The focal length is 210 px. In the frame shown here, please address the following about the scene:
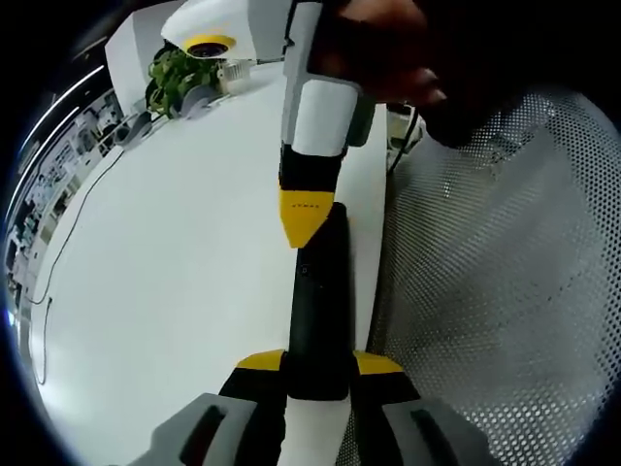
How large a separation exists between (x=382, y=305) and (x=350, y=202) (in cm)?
10.0

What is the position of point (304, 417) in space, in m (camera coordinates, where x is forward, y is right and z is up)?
(0.101, -0.011, -0.111)

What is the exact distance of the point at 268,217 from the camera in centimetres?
18.5

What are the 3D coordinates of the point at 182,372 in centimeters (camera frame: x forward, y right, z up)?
(11.2, -10.8, -9.6)

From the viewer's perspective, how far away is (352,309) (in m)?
0.140

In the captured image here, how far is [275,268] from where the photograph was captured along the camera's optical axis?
0.520 feet

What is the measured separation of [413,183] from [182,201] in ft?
0.856

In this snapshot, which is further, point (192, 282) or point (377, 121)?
point (377, 121)

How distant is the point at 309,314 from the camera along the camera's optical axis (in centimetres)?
11.8

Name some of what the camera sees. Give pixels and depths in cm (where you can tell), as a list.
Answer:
- green plant [175,73]
- black remote control [320,312]: 11.7 cm
- thin cable [60,253]
- white table [175,272]: 15.7 cm

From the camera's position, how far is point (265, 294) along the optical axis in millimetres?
147

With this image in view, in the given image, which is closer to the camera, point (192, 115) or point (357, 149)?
point (357, 149)

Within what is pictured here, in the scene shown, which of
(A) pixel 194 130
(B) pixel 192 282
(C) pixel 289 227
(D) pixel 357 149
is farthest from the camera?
(A) pixel 194 130

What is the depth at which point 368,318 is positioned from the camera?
136 millimetres

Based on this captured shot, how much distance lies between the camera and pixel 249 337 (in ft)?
0.428

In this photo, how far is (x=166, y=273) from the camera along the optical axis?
15.7cm

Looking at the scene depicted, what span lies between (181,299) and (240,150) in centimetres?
21.4

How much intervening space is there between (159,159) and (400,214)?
1.396ft
